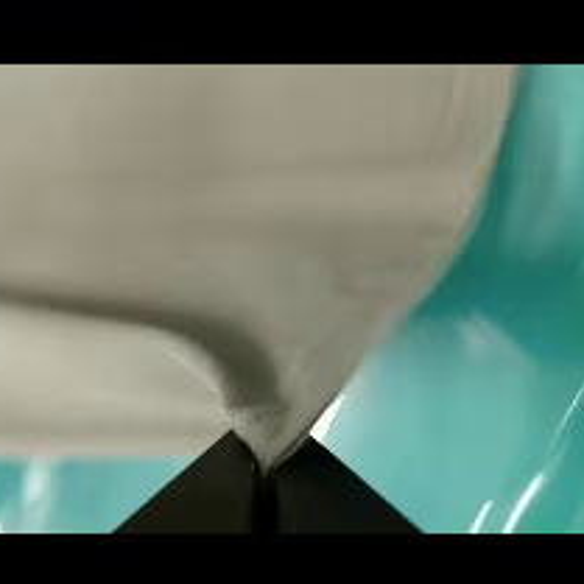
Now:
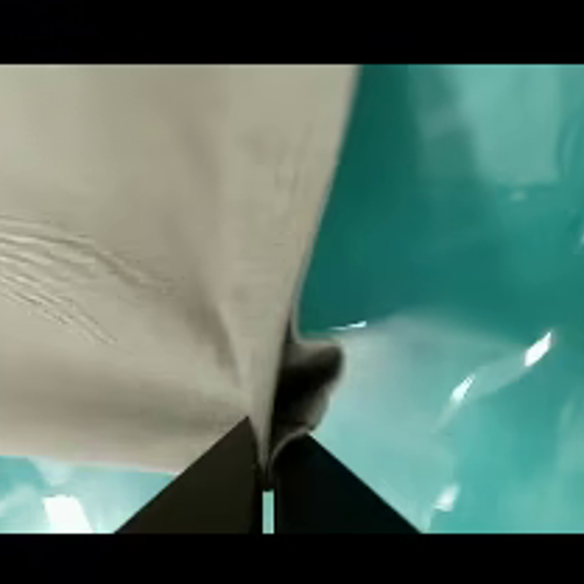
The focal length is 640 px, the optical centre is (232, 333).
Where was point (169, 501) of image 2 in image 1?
on the gripper
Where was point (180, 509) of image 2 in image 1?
on the gripper
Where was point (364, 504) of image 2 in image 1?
on the gripper
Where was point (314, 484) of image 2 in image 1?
on the gripper
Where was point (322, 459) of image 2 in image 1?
on the gripper
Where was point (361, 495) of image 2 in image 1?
on the gripper
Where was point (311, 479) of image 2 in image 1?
on the gripper
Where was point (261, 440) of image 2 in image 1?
on the gripper
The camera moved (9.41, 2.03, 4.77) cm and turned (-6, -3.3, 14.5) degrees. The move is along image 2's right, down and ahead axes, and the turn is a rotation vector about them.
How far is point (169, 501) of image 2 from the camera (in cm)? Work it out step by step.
Same point in image 1: it moves with the camera, so can't triangulate
Depth ~ 11.5 cm
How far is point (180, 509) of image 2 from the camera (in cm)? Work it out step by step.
Same point in image 1: it moves with the camera, so can't triangulate
Depth ~ 11.1 cm
